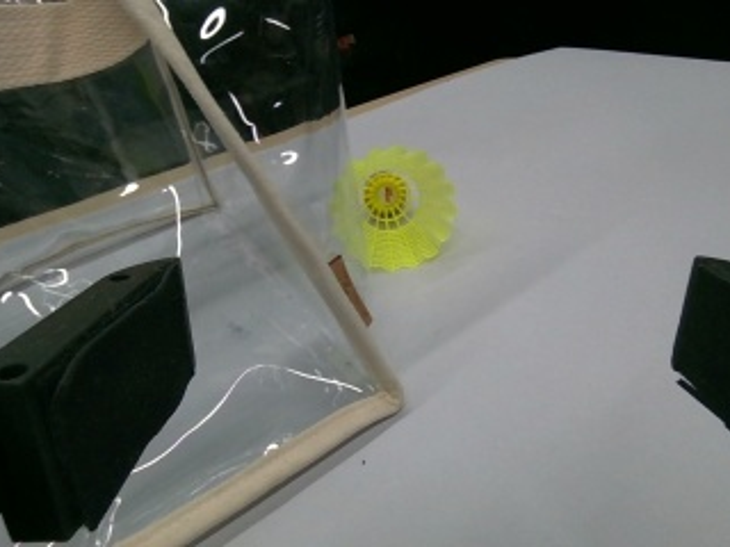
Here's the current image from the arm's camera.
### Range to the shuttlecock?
~27.2 centimeters

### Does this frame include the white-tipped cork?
no

